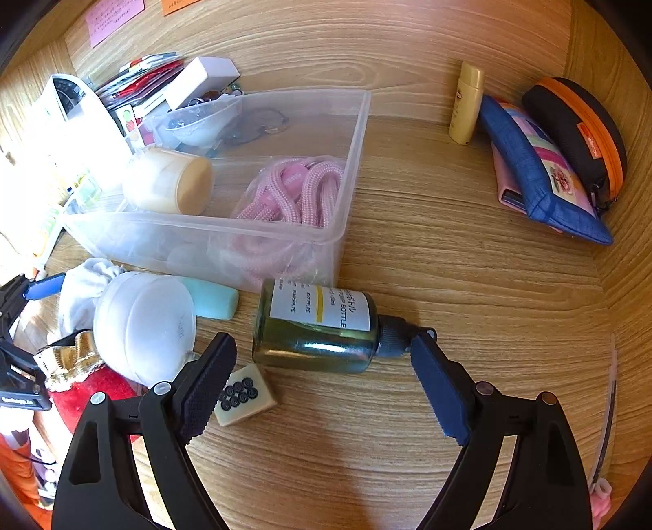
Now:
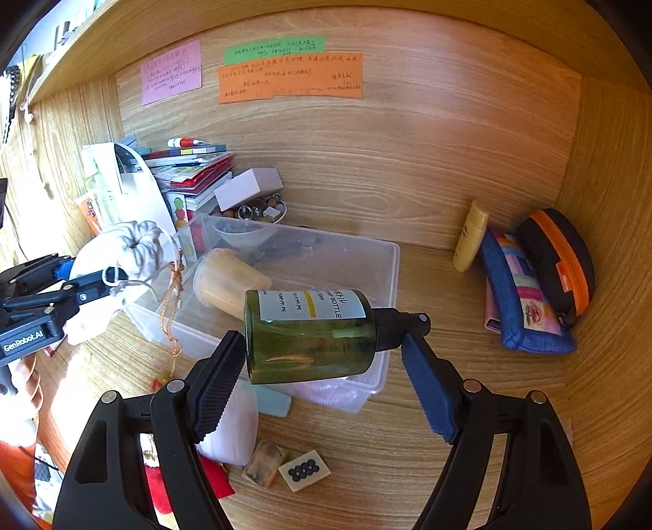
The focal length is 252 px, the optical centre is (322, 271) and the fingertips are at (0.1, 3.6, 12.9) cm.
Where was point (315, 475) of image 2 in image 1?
[252, 403]
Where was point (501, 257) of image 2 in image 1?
[508, 119]
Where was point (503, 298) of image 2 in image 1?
[519, 159]
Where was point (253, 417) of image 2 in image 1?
[184, 317]
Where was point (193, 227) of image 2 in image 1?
[145, 135]
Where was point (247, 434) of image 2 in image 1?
[175, 340]
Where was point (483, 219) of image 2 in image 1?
[479, 77]
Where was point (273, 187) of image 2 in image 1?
[226, 74]
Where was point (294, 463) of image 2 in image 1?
[227, 384]
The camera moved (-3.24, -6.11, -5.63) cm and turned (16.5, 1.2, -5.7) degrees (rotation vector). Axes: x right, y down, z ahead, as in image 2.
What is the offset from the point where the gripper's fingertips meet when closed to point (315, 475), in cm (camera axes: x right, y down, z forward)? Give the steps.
In image 1: (252, 403)
Lens distortion: noticeable, but triangulation still works here
Corrected for the turn = (252, 403) rotated by (-16.5, -1.2, 5.7) degrees = (209, 506)
Parallax in x = 209 - 315 = -106 px
Pixels from centre = 209 - 322 = -113 px
Depth = (focal length * move right - pixels from centre * move ahead) / parallax = (252 * (-3.24) - (-113) * (-5.63)) / (-106) = (-816.48 - 636.19) / (-106) = -1452.67 / (-106) = 13.7 cm
Right of the camera ~ -0.5 cm
Down from the camera ~ 14.7 cm
Offset = (right, down, depth) - fingertips = (-0.5, 14.7, 13.7) - (0.1, 3.6, 12.9) = (-0.6, 11.1, 0.8) cm
Is that point where the fingertips would close? no
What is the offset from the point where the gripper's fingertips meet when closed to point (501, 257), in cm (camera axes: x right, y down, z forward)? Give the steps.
In image 1: (508, 119)
Lens distortion: too large to triangulate
Depth ~ 25.5 cm
Right of the camera ~ 22.3 cm
Down from the camera ~ -1.7 cm
Offset = (right, down, depth) - fingertips = (22.3, -1.7, 25.5) - (0.1, 3.6, 12.9) = (22.2, -5.3, 12.6) cm
Is that point where the fingertips would close? no
